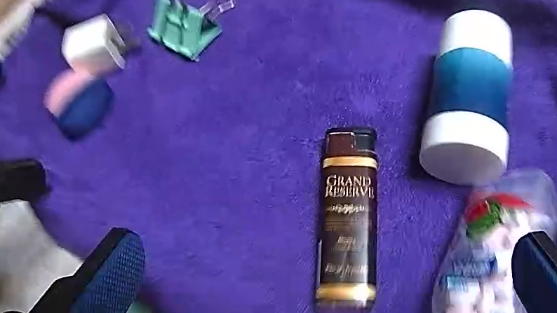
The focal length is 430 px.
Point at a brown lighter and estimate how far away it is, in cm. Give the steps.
Position in the image: (348, 227)
Edge pixels: (319, 219), (377, 219)
Span in pixels = 377 - 319 = 58 px
Real span: about 2.3 cm
Depth = focal length * real span / span in pixels = 430 * 2.3 / 58 = 17.1 cm
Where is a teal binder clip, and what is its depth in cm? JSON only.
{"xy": [179, 26], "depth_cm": 23.8}
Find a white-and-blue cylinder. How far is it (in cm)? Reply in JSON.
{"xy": [468, 96], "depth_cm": 16.6}
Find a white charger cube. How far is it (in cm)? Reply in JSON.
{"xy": [92, 45], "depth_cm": 22.1}
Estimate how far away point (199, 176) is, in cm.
19.4
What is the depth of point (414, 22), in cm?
23.9
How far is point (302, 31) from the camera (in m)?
0.242
